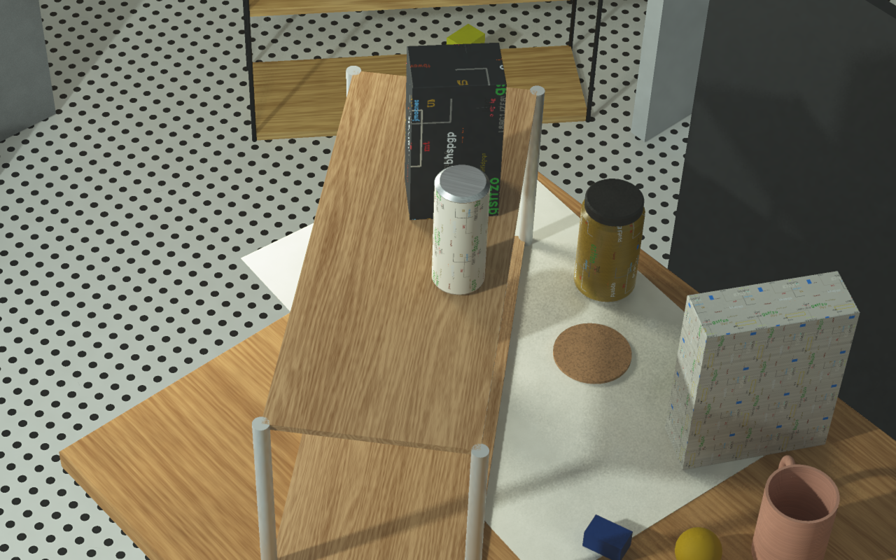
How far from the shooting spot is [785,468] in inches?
77.87

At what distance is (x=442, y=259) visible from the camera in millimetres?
1911

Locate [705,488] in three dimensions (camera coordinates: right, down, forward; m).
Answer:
(0.274, 0.223, 2.081)

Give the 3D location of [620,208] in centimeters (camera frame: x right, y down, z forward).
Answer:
(19.2, -8.0, 217.9)

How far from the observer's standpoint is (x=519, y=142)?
2.105 m

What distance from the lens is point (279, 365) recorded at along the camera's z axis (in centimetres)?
187.3

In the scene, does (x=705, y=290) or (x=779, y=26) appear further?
(x=705, y=290)

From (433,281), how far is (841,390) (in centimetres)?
94.6

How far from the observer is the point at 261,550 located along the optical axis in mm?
1956

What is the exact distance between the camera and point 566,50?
3993 millimetres

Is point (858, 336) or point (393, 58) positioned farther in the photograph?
point (393, 58)

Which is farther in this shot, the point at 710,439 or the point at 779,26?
the point at 779,26

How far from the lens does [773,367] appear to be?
2.007 meters

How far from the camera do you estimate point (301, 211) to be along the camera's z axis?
12.022ft

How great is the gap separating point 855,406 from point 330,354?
3.461ft

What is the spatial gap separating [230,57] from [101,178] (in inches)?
16.80

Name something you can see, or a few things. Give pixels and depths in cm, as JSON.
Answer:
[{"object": "mug", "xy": [797, 502], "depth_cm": 202.1}, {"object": "block", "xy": [607, 538], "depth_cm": 200.2}]

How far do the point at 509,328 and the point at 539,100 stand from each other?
0.863 feet
